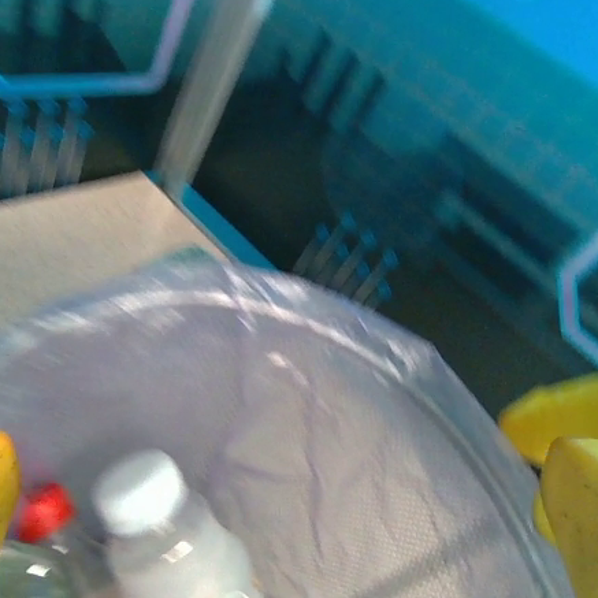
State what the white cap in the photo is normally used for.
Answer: It is normally used to close a bottle so that its contents don't spill.
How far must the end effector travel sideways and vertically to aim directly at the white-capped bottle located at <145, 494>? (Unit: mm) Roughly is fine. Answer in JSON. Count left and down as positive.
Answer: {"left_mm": 60, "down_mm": 130}
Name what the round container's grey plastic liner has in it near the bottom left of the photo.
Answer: Bottles, one with a white cap
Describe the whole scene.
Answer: A large round container lined with grey plastic fills the lower part of the photo, with bottles inside it at the lower left. Behind it are a tan surface, a pale post and dark and blue panels, with some slotted shapes. Yellow parts show at the left and right edges, and the picture is somewhat blurry.
